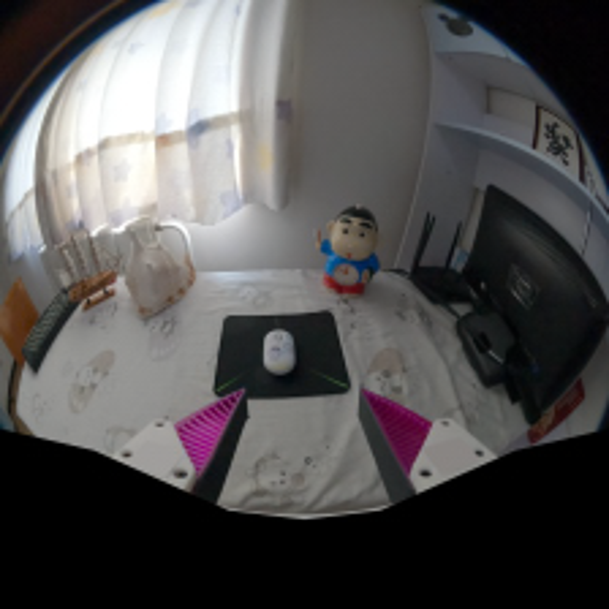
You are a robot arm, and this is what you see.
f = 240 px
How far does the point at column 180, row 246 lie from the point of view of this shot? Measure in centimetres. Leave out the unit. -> 80.5
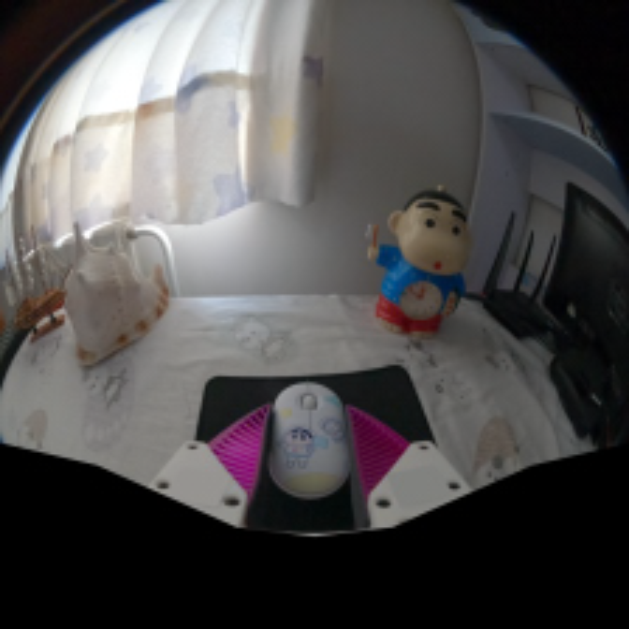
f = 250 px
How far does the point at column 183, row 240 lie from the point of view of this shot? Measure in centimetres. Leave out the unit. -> 56.7
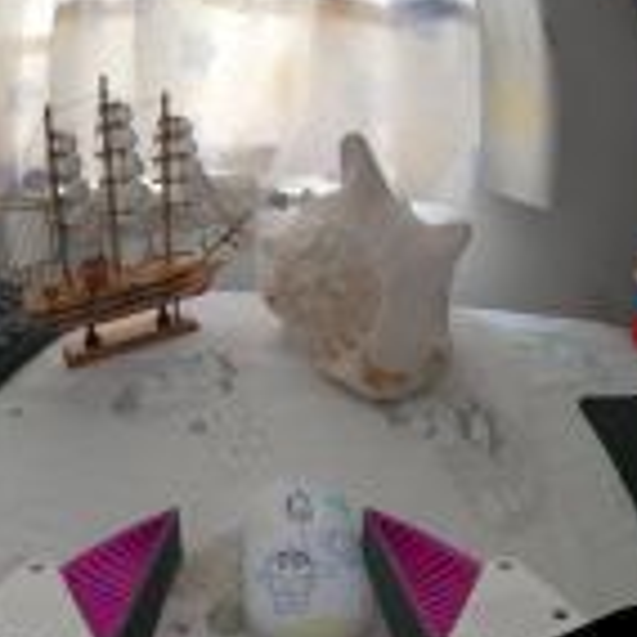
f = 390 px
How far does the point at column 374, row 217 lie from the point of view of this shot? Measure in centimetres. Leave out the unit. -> 30.1
